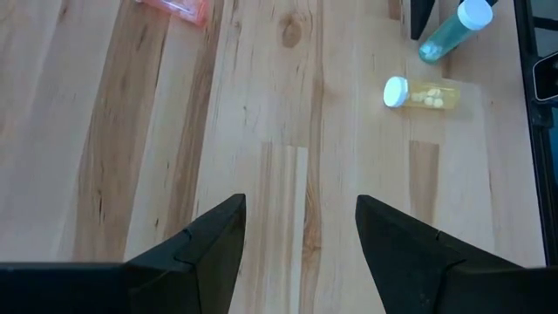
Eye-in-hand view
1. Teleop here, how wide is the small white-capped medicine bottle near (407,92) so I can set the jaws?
I'd estimate 0.022 m.
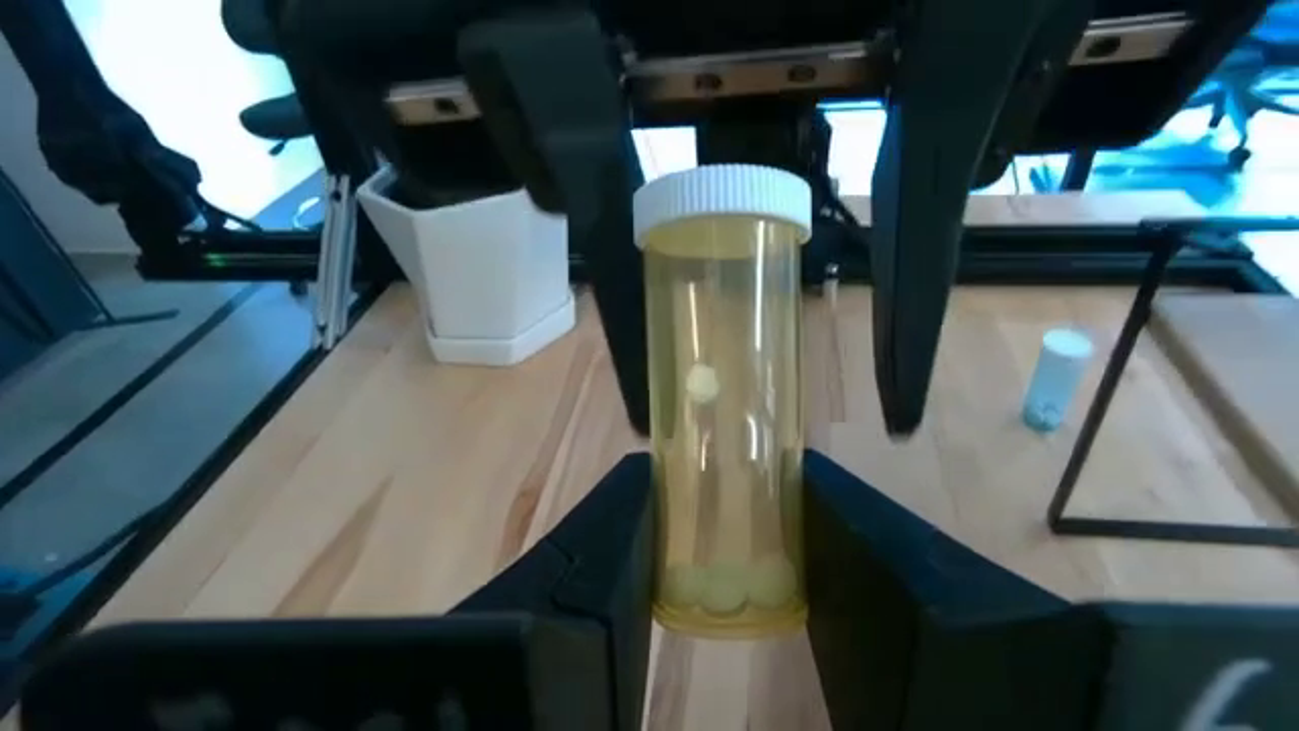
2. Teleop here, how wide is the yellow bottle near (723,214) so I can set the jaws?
I'd estimate 0.022 m.
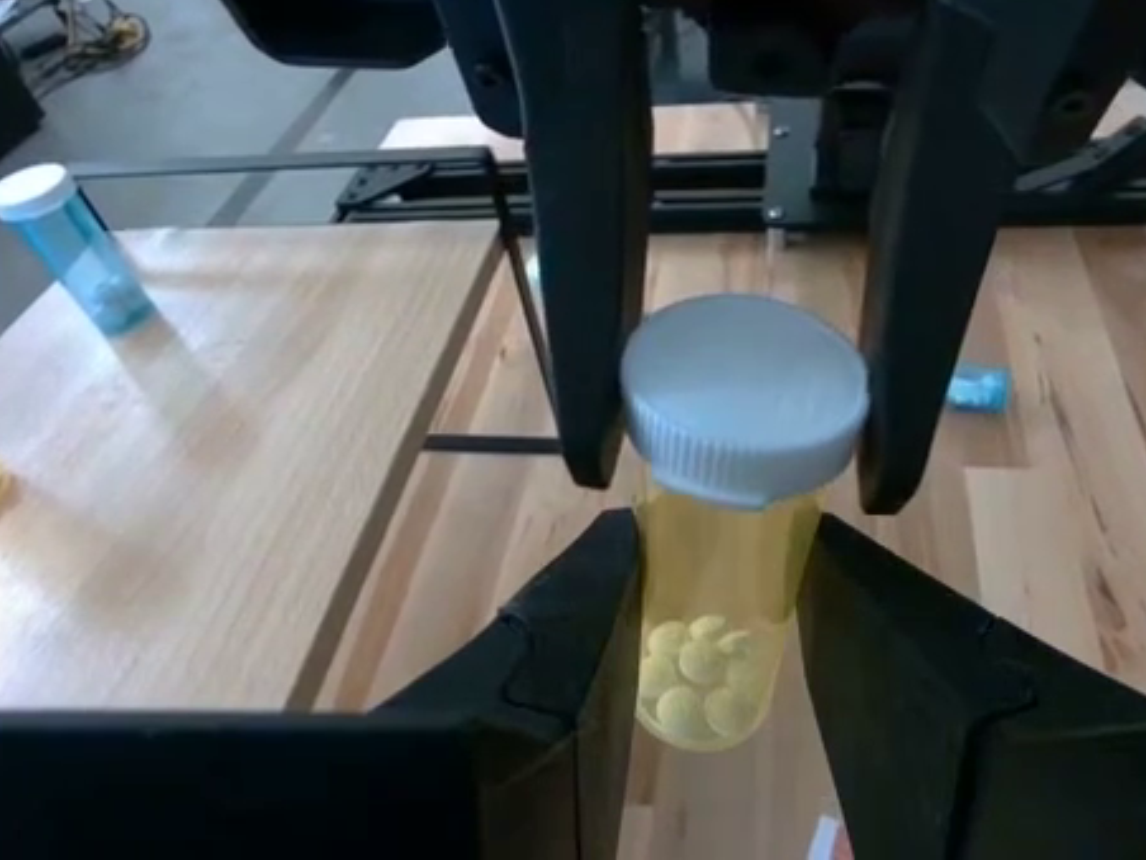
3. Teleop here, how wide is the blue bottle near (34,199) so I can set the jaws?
I'd estimate 0.024 m.
